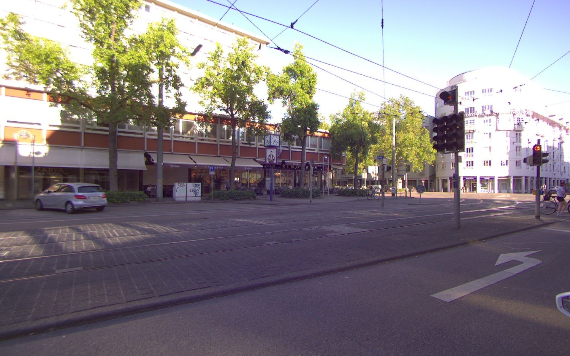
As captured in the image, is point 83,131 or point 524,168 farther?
point 524,168

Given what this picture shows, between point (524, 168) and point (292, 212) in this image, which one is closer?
point (292, 212)

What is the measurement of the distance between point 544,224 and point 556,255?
567 cm

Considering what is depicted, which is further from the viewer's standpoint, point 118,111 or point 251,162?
point 251,162

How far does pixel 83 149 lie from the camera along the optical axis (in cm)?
2308

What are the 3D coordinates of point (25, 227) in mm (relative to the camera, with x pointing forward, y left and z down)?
(8778, 7853, 1375)

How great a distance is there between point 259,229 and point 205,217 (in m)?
3.90

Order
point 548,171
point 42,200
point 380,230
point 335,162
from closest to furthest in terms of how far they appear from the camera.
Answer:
point 380,230 < point 42,200 < point 335,162 < point 548,171

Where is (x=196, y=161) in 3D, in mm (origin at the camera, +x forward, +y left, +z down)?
(26096, 8086, -1634)

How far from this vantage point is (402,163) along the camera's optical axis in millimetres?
74753

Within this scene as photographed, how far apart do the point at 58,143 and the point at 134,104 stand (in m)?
8.42

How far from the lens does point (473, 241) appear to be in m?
7.27

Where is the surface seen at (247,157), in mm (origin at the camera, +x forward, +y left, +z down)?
(31561, 4269, -2367)

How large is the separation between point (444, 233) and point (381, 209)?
266 inches

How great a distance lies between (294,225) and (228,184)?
2090cm

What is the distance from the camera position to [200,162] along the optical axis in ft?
86.3

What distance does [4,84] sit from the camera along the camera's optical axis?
20174 millimetres

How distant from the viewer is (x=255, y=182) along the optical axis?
122ft

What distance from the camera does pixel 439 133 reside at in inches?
362

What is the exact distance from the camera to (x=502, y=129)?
197ft

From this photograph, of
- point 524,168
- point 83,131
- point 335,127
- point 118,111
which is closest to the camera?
point 118,111

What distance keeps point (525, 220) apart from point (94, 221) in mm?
15995

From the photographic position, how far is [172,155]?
2619 centimetres
